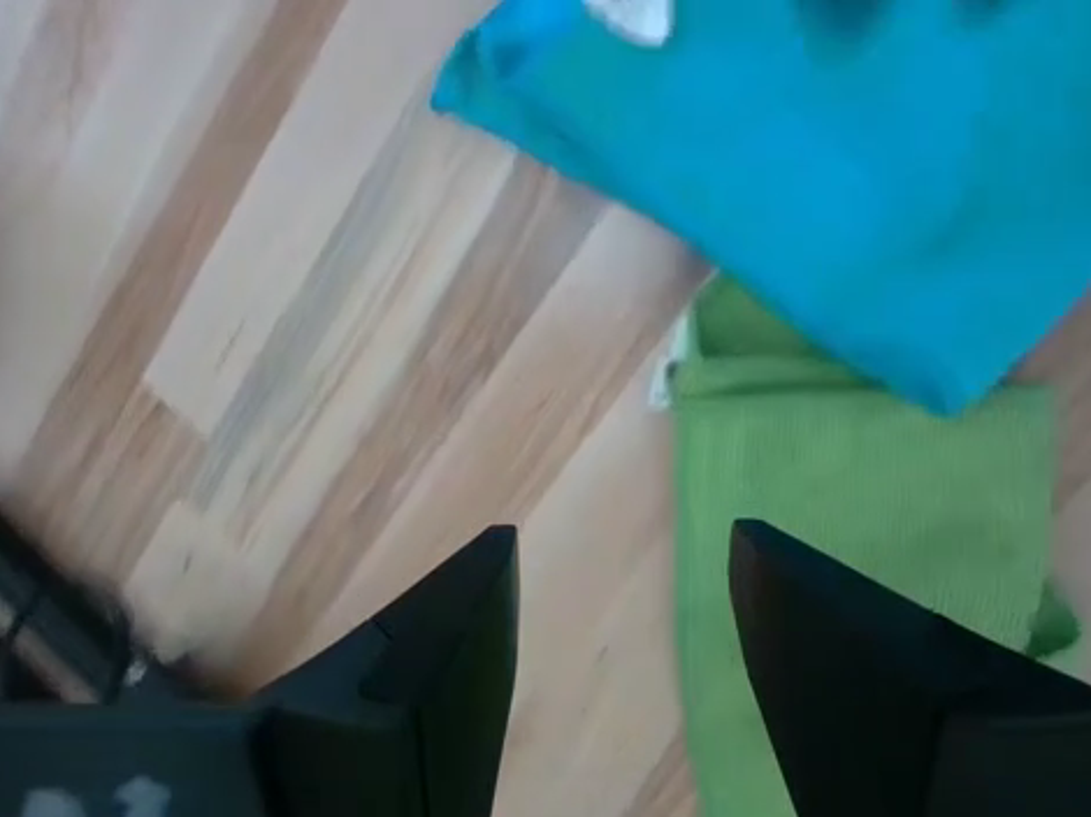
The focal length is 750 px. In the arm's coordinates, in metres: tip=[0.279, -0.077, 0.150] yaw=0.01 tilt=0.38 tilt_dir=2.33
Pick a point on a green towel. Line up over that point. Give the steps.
Green towel: at (906, 488)
Where the gripper would land: (696, 451)
Gap right in the image: about 0.064 m
Gap up in the image: about -0.010 m
Image right, in the arm's axes = (cos(yaw), sin(yaw)) = (cos(0.01), sin(0.01)) = (1.000, 0.010)
Image up, in the arm's axes = (-sin(yaw), cos(yaw)) = (-0.010, 1.000)
Move = gap right * image right + gap up * image up = 0.064 * (1.000, 0.010) + (-0.010) * (-0.010, 1.000) = (0.064, -0.009) m
New position = tip + move = (0.279, -0.077) + (0.064, -0.009) = (0.343, -0.086) m
Distance to move = sqrt(0.064^2 + (-0.009)^2) = 0.065 m
Lined up before the move (within 0.02 m)? 0.065 >= 0.02, so no
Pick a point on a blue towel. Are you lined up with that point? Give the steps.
Blue towel: at (906, 158)
Where the gripper would land: (696, 451)
Gap right in the image: about 0.063 m
Gap up in the image: about 0.092 m
Image right, in the arm's axes = (cos(yaw), sin(yaw)) = (cos(0.01), sin(0.01)) = (1.000, 0.010)
Image up, in the arm's axes = (-sin(yaw), cos(yaw)) = (-0.010, 1.000)
Move = gap right * image right + gap up * image up = 0.063 * (1.000, 0.010) + 0.092 * (-0.010, 1.000) = (0.062, 0.093) m
New position = tip + move = (0.279, -0.077) + (0.062, 0.093) = (0.341, 0.016) m
Distance to move = sqrt(0.062^2 + 0.093^2) = 0.112 m
Lined up (within 0.02 m)? 0.112 >= 0.02, so no
